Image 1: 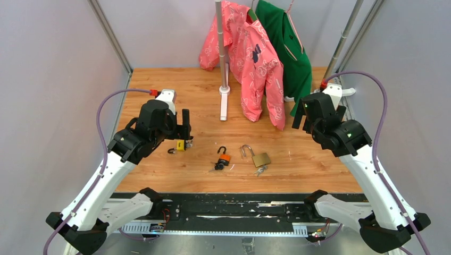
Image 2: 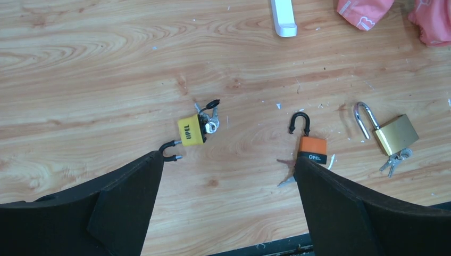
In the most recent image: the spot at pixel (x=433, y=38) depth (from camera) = 38.1 cm.
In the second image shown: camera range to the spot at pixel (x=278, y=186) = 39.3 cm.
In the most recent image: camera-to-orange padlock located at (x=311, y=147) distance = 38.1 cm.
